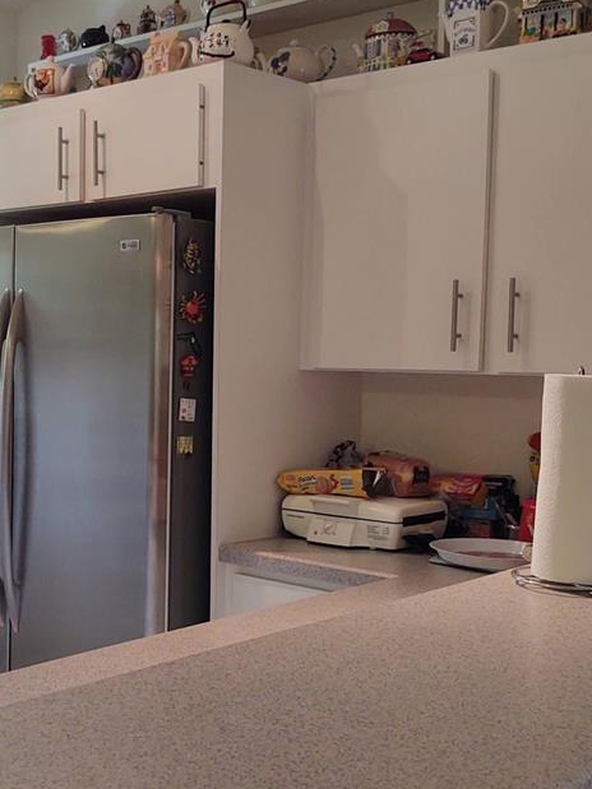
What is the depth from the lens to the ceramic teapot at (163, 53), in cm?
327.1
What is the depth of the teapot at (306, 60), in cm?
336.8
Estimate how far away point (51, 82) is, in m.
3.540
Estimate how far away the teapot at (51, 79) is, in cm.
359.5
